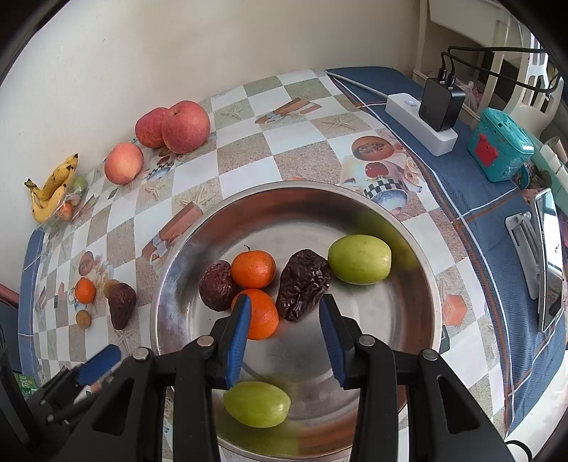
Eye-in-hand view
**How far does the surface at (392, 110) lie from the point of view of this shot? Measure in cm. Number only.**
24.8

**Compare the depth of the surface at (129, 290) and the surface at (422, 341). Which is farther?**
surface at (129, 290)

**From where this photo was taken, how far away is the surface at (311, 118)? Measure in cm. Number only.**
26.8

**Find the distance between the surface at (444, 332) and the camera. Measure in cm. Number only.**
14.0

**Tell me the distance from the viewpoint to the surface at (179, 393). Measure in cm. Number only.**
4.9

